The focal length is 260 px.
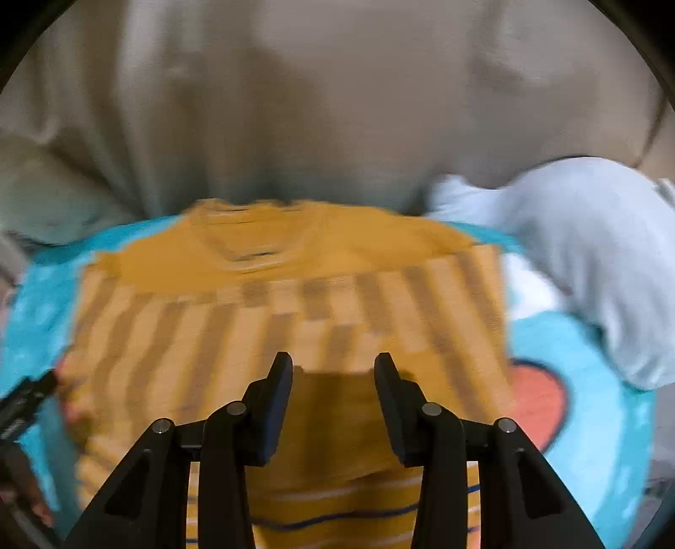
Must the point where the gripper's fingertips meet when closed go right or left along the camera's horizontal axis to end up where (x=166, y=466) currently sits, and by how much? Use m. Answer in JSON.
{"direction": "left", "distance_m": 0.048}

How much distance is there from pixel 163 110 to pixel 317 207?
191 mm

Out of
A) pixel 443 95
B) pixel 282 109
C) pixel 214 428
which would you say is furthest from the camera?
pixel 282 109

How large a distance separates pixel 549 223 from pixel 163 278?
1.166 feet

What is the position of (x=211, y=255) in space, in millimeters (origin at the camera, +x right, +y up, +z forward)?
(-105, 30, 204)

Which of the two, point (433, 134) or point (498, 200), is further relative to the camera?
point (498, 200)

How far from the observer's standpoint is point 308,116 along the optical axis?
18.8 centimetres

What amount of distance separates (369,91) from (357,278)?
0.152 metres

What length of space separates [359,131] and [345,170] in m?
0.049

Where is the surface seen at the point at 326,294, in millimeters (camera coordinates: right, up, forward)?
(-5, -2, 180)

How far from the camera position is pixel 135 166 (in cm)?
23.0

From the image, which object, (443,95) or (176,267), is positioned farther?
(176,267)

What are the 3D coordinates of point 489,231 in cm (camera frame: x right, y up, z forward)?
(15.6, 6.0, 22.3)

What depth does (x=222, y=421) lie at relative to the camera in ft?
0.223

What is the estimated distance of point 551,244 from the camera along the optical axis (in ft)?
0.592

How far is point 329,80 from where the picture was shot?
0.506 ft

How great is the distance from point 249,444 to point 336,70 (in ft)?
0.754

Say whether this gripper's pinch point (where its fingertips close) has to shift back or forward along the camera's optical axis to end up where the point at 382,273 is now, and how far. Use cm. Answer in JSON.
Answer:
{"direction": "forward", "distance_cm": 5.7}

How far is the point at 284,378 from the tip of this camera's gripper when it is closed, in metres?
0.038

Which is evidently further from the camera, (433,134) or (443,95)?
(433,134)

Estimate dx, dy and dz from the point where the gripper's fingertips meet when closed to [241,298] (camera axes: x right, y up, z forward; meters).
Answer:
(-0.069, 0.031, 0.053)

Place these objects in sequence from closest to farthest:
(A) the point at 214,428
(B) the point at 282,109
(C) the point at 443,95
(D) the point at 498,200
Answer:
(A) the point at 214,428 < (C) the point at 443,95 < (B) the point at 282,109 < (D) the point at 498,200

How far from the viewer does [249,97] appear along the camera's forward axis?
0.550 ft

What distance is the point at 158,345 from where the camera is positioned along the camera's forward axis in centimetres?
15.9

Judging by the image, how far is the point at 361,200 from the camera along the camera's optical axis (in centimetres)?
27.8

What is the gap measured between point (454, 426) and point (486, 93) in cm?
23.7

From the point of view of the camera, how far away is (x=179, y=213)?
0.973ft
